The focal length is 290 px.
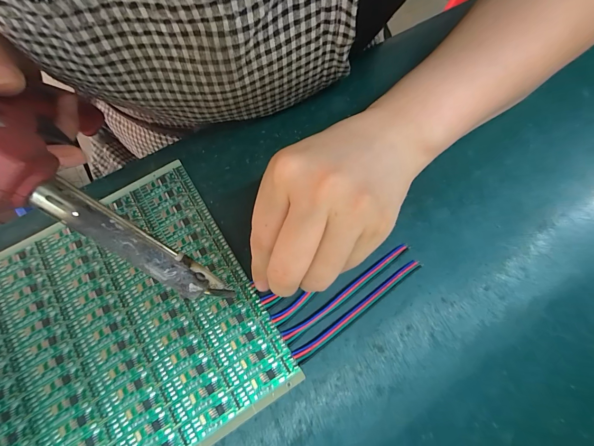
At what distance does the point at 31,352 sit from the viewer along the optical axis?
0.170 m

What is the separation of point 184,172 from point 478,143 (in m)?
0.212

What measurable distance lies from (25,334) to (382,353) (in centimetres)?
21.1

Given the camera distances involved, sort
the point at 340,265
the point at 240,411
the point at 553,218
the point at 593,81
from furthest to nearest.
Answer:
the point at 593,81
the point at 553,218
the point at 240,411
the point at 340,265

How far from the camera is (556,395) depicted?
0.162 m

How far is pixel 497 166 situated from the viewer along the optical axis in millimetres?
206

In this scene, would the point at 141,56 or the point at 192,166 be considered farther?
the point at 192,166

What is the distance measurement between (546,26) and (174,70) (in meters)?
0.214

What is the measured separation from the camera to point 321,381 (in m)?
0.168

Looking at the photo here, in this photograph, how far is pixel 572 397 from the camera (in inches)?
6.35

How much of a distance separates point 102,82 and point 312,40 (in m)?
0.116

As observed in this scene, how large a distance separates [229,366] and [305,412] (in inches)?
1.94

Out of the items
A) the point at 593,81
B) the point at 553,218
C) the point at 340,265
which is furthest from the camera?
the point at 593,81

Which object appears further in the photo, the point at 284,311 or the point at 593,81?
the point at 593,81

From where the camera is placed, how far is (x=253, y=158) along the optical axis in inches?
8.28

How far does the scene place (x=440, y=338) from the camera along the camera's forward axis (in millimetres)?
174

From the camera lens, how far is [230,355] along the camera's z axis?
0.171m

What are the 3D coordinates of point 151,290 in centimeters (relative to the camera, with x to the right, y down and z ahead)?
(-9.0, 4.2, 18.2)

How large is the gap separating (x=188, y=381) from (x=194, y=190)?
4.66 inches

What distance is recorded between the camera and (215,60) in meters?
0.147

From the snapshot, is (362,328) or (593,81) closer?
(362,328)

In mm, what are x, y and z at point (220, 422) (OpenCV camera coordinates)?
(-42, 110, 161)

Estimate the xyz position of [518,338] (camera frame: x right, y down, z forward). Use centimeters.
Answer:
(13.0, 6.8, 17.2)
